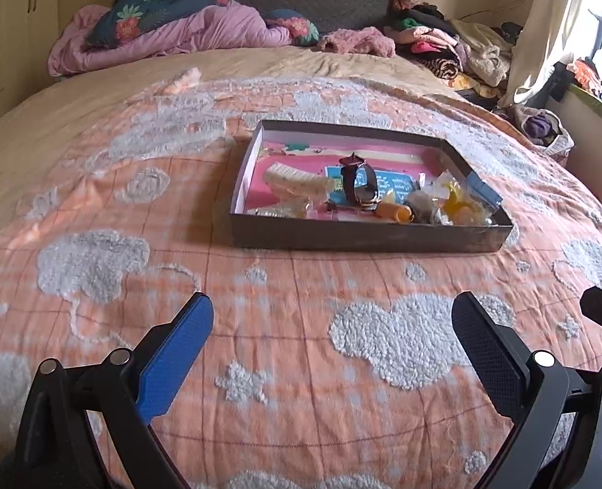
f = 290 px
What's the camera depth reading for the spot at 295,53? Around 112.2 cm
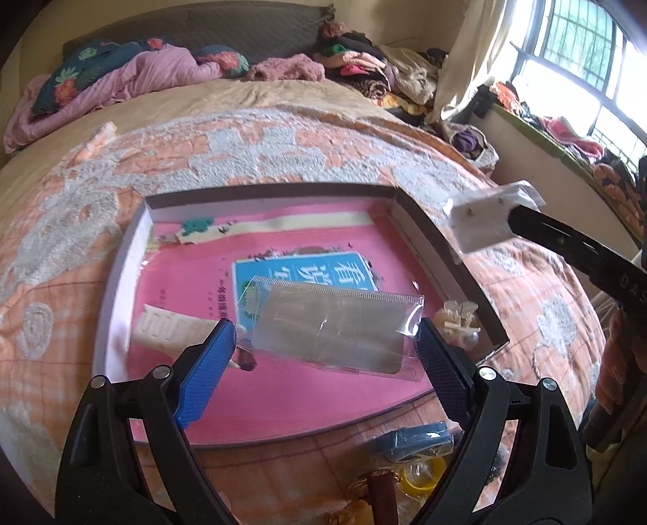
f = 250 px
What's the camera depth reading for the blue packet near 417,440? Around 11.1 cm
